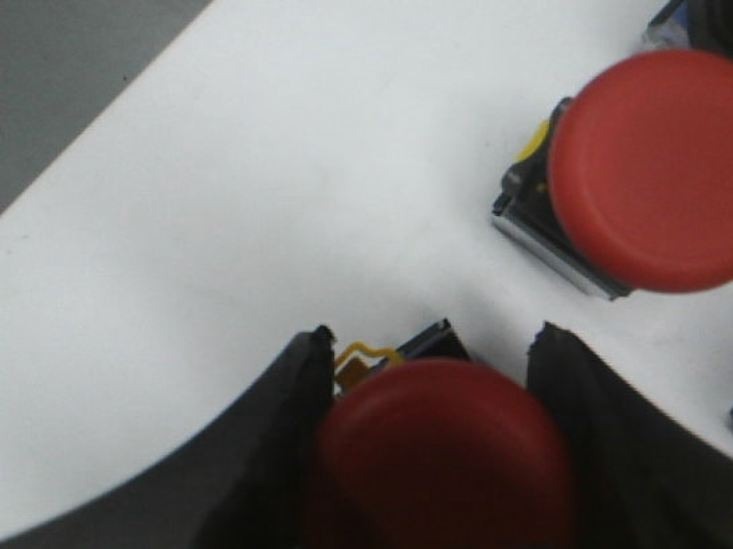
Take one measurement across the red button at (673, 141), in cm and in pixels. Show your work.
Real size ≈ 3.7 cm
Endpoints: (673, 50), (673, 290)
Size in the image = 290 - 50 = 240 px
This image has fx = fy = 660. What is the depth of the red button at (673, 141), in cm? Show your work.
Depth = focal length · real size / size in the image = 660 · 3.7 / 240 = 10.2 cm
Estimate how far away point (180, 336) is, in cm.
17.3
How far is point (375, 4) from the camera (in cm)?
18.0
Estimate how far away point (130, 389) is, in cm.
17.2
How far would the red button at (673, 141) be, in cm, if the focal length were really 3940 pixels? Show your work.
Depth = focal length · real size / size in the image = 3940 · 3.7 / 240 = 60.7 cm
